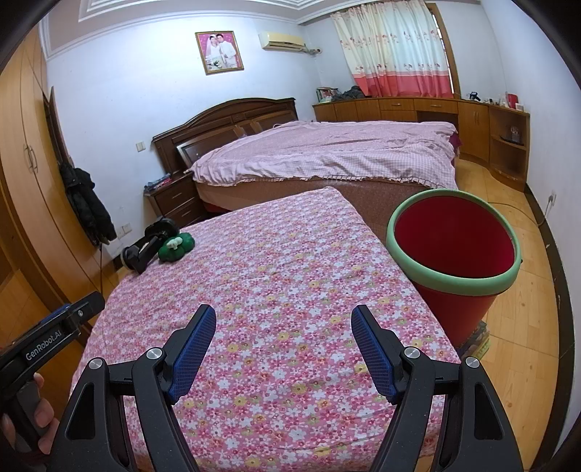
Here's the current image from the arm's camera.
<question>How big is the depth gap between the point at [178, 90] and the pink flowered cloth at pixel [291, 283]? (in centimeters) Answer in JSON.</question>
<answer>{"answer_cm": 141.0}</answer>
<question>From where the camera is, is the black suction-cup holder at pixel [147, 251] the more distant one compared to the point at [141, 340]? Answer in JSON.</question>
<answer>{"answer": true}</answer>
<question>How far off is the point at [289, 57] from whoever took this picture? (in centimeters) Answer in JSON.</question>
<answer>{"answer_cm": 251.8}</answer>
<question>Camera distance of the point at [332, 221]? (in centimeters) Answer in JSON.</question>
<answer>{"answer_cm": 40.8}</answer>
<question>What is the distance between the camera and the point at [209, 258]? (in centimeters) Answer in JSON.</question>
<answer>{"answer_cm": 41.4}</answer>
<question>From the camera's point of view, is the point at [291, 415] or the point at [421, 214] farther away? Answer in JSON.</question>
<answer>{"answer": "point at [421, 214]"}</answer>
